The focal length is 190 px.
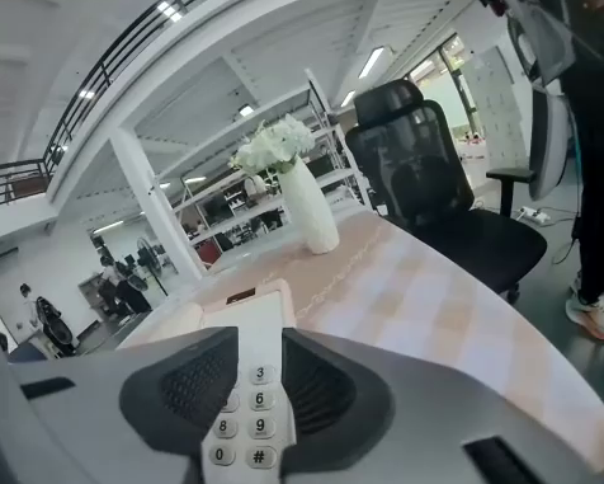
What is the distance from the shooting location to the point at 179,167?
5.570ft

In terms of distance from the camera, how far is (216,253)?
2547 mm

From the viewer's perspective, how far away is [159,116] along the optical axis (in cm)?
190.1

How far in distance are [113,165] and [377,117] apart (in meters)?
3.798

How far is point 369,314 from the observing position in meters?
0.206

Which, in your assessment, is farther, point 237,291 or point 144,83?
point 144,83

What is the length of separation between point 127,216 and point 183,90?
10.873ft

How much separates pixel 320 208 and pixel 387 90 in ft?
2.684

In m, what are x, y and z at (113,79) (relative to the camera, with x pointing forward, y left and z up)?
(1.187, 2.274, 2.104)

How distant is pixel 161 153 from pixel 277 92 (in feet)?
8.064

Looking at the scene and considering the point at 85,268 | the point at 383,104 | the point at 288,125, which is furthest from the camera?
the point at 85,268

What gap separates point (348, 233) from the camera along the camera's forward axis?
1.391ft

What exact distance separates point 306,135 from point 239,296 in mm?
247

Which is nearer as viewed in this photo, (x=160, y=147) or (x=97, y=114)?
(x=97, y=114)

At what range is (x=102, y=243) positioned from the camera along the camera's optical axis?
2944 millimetres

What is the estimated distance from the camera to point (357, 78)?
140.12 inches

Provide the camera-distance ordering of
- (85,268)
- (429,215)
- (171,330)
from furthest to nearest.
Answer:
(85,268)
(429,215)
(171,330)

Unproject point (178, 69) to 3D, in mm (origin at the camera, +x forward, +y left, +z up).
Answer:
(1133, 1063, 1620)

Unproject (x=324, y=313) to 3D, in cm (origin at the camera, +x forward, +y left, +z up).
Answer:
(23.7, -2.9, -8.9)

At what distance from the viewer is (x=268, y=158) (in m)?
0.273

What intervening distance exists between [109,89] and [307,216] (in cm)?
265.7

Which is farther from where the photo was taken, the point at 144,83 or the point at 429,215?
the point at 144,83

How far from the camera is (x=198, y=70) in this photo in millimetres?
1304
